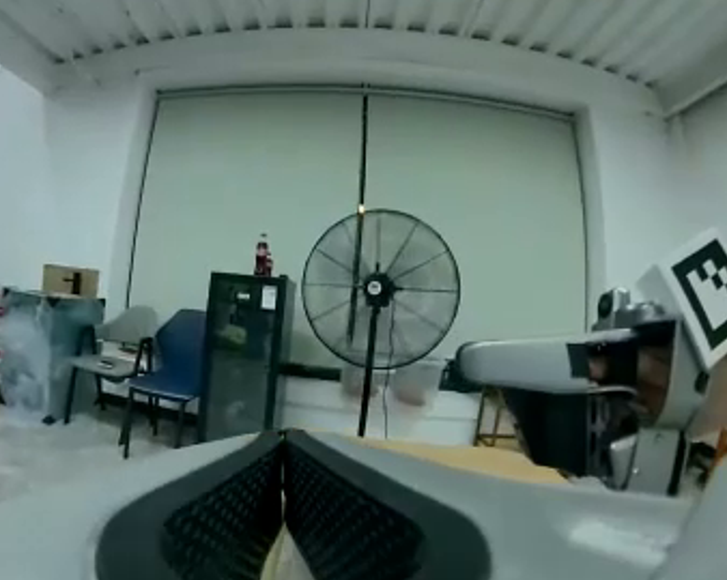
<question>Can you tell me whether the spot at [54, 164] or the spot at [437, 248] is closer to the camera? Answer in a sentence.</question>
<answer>The closer one is the spot at [437, 248].</answer>
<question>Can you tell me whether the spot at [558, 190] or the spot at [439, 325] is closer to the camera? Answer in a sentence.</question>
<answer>The closer one is the spot at [439, 325].</answer>
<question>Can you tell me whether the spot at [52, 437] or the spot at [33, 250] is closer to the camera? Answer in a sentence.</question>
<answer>The closer one is the spot at [52, 437].</answer>
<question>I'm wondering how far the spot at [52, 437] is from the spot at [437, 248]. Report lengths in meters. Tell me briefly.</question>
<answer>Roughly 2.34 m.</answer>
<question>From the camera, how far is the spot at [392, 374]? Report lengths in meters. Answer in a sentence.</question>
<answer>Its depth is about 1.97 m.</answer>
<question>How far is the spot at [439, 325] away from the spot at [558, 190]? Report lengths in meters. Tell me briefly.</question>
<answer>About 1.75 m.</answer>
